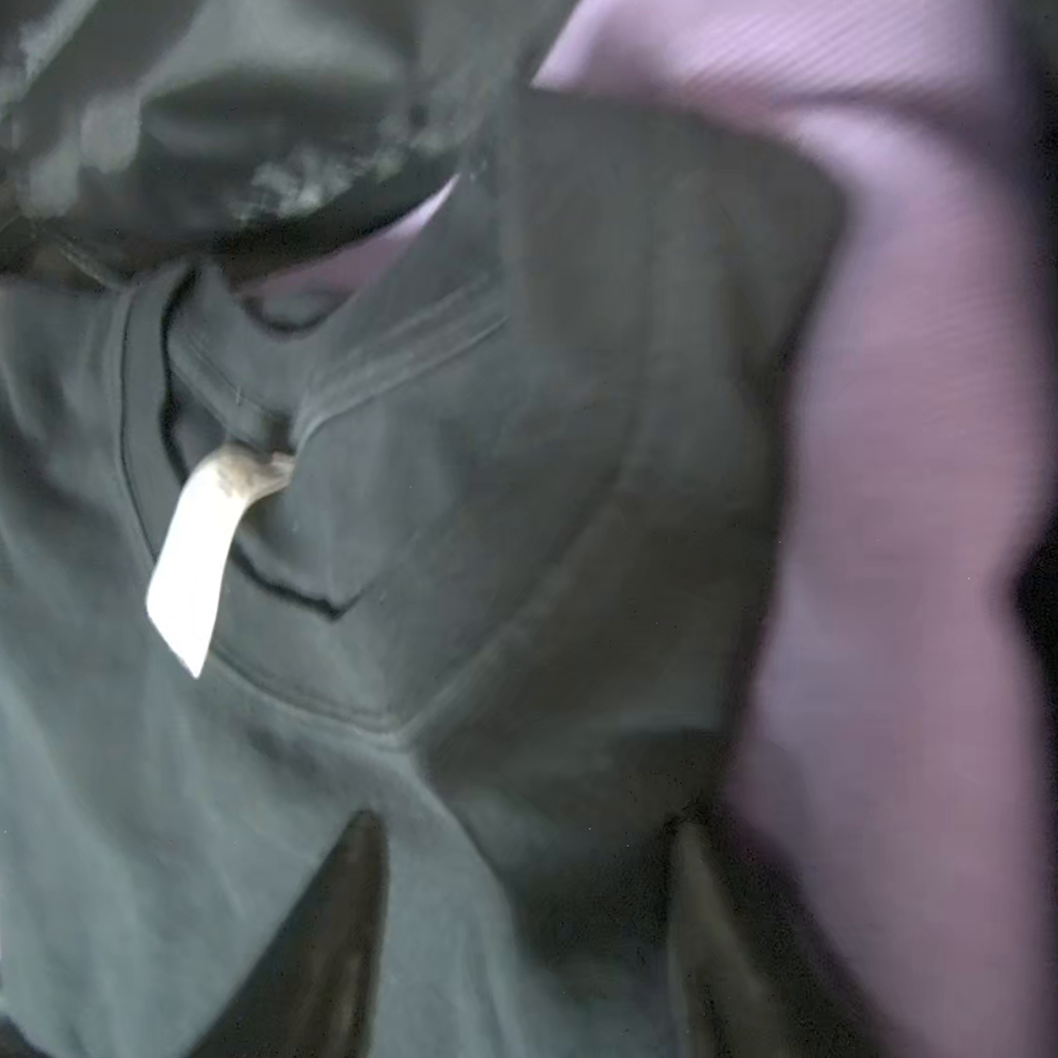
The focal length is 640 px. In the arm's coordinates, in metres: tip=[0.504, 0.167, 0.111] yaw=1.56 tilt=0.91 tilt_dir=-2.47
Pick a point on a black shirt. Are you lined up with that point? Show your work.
Black shirt: at (486, 513)
Where the gripper would land if lowered vertically: (507, 842)
Offset right in the picture ~ 0.002 m
Offset up in the picture ~ 0.045 m
Picture right, in the arm's axes = (cos(yaw), sin(yaw)) = (cos(1.56), sin(1.56)) = (0.011, 1.000)
Picture up, in the arm's axes = (-sin(yaw), cos(yaw)) = (-1.000, 0.011)
Move = offset right * picture right + offset up * picture up = 0.002 * (0.011, 1.000) + 0.045 * (-1.000, 0.011) = (-0.045, 0.002) m
New position = tip + move = (0.504, 0.167) + (-0.045, 0.002) = (0.459, 0.169) m
Distance to move = sqrt((-0.045)**2 + 0.002**2) = 0.045 m
Lined up (within 0.02 m)? 0.045 >= 0.02, so no
